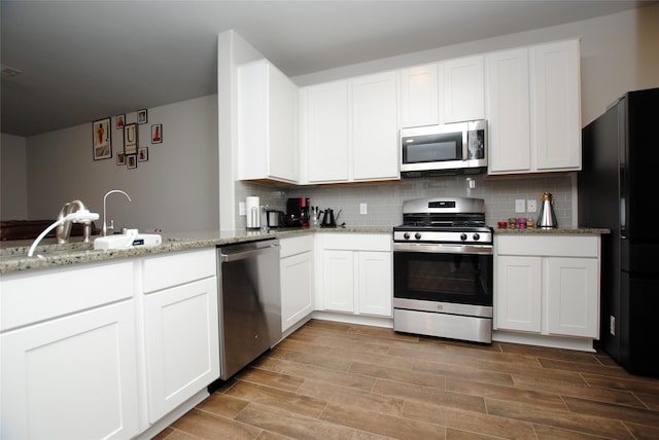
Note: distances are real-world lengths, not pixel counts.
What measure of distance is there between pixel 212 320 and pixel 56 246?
0.80 m

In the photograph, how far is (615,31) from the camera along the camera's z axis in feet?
8.34

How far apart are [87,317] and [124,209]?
4.46 meters

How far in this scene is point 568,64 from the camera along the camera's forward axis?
2.35 metres

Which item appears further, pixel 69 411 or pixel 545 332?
pixel 545 332

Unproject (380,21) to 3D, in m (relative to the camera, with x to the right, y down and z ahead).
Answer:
(0.44, -1.73, 2.56)

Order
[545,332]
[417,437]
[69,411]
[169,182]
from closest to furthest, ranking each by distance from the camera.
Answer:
[69,411] < [417,437] < [545,332] < [169,182]

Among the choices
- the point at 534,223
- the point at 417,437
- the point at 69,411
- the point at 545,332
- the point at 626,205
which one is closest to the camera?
the point at 69,411

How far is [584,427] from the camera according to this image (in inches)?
55.5

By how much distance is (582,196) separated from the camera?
252 cm

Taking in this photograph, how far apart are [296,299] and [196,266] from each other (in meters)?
1.16

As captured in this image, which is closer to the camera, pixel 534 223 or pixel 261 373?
pixel 261 373

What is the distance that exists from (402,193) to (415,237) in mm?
809

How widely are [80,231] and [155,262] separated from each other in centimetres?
329

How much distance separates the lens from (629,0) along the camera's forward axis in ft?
7.76

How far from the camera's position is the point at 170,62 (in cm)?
323

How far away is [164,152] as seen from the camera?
14.6ft

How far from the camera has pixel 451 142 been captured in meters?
2.65

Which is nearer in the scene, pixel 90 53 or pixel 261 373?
pixel 261 373

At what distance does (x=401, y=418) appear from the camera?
4.88 feet

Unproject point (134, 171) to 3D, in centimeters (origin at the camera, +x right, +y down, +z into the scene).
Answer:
(-310, -78, 470)

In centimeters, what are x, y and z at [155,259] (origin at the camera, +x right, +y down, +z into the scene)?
(-80, 18, 136)

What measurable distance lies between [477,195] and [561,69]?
118 centimetres
